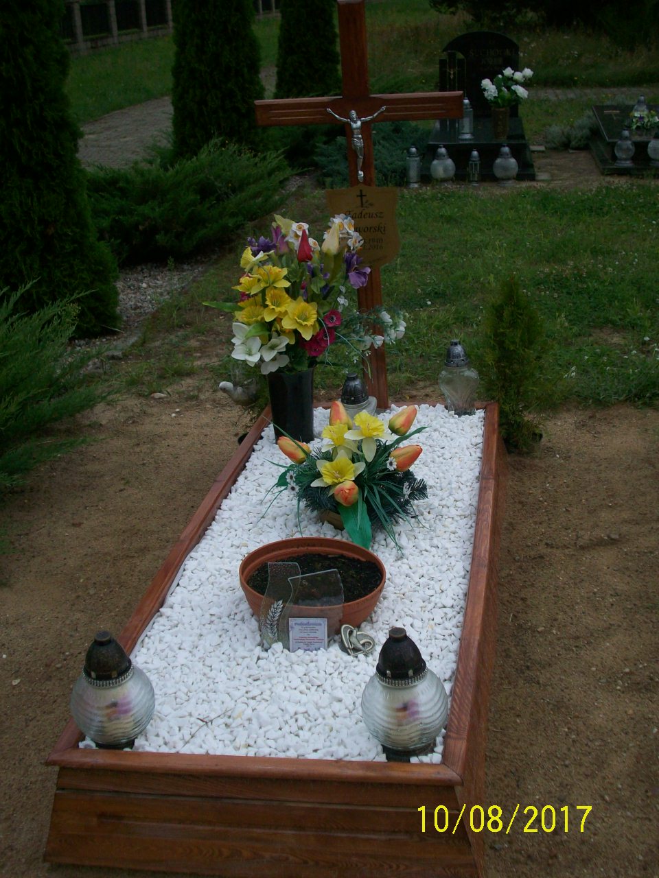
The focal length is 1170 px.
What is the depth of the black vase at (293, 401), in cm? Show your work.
Opposite edges: (306, 369), (307, 443)
Real size ≈ 23.5 cm
Size in the image = sqrt((307 - 306)^2 + (443 - 369)^2) = 74 px
Depth = focal length * real size / size in the image = 1170 * 23.5 / 74 = 371.6 cm
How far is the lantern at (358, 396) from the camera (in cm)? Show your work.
Opposite edges: (348, 373), (372, 415)
Real size ≈ 15.2 cm
Size in the image = sqrt((372 - 348)^2 + (415 - 373)^2) = 48 px
Depth = focal length * real size / size in the image = 1170 * 15.2 / 48 = 370.5 cm
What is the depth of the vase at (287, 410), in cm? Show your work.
Opposite edges: (306, 369), (307, 443)
Real size ≈ 23.7 cm
Size in the image = sqrt((307 - 306)^2 + (443 - 369)^2) = 74 px
Depth = focal length * real size / size in the image = 1170 * 23.7 / 74 = 374.7 cm
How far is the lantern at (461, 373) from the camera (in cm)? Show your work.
Opposite edges: (458, 340), (448, 410)
Real size ≈ 23.4 cm
Size in the image = sqrt((458 - 448)^2 + (410 - 340)^2) = 71 px
Depth = focal length * real size / size in the image = 1170 * 23.4 / 71 = 385.6 cm
